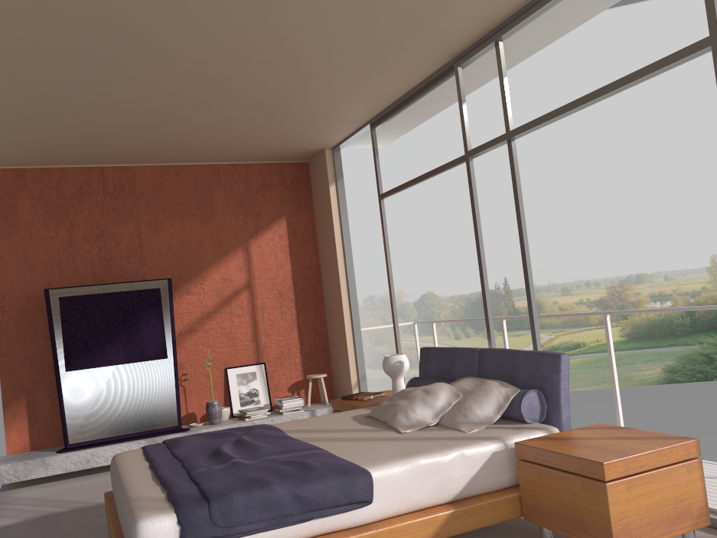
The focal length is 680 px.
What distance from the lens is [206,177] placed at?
774 cm

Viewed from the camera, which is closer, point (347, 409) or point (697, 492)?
point (697, 492)

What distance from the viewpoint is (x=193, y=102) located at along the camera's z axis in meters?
5.61

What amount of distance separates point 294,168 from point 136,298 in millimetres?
2459

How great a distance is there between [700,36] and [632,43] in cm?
207

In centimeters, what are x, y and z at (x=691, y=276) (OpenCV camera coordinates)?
(1083, 25, 2201)

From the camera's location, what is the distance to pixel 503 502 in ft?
11.1

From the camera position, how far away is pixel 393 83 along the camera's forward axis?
569 cm

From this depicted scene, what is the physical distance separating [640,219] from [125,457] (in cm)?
2142

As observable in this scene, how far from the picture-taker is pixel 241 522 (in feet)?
9.53

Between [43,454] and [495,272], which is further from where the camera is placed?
[495,272]

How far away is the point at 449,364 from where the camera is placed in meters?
4.88

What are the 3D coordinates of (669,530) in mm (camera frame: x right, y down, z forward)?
(1347, 1135, 2929)

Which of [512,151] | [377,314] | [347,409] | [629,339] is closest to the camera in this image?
[512,151]

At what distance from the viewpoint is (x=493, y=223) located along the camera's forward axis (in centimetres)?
2386

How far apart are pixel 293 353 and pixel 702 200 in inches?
735

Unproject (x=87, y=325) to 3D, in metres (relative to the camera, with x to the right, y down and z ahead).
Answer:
(-2.68, 0.56, 6.72)

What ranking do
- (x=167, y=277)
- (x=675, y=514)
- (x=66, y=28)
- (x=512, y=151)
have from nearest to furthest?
(x=675, y=514), (x=66, y=28), (x=512, y=151), (x=167, y=277)

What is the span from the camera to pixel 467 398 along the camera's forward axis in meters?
4.02

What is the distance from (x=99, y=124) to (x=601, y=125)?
20270mm

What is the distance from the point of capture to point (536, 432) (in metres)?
3.59

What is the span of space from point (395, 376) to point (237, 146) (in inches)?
125

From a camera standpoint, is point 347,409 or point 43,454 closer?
point 347,409
